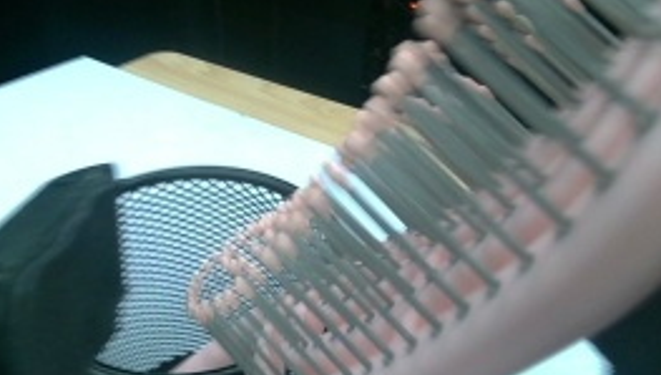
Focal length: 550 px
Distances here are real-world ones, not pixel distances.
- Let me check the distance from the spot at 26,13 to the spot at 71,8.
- Around 10.6 centimeters
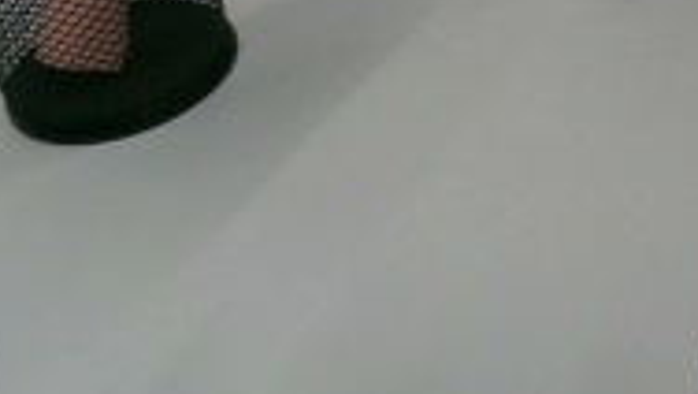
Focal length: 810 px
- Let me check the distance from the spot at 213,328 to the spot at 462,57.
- Around 12.4 centimeters
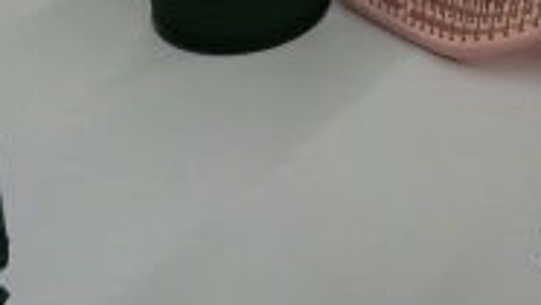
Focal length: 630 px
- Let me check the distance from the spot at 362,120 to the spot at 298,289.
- Around 7.7 centimeters
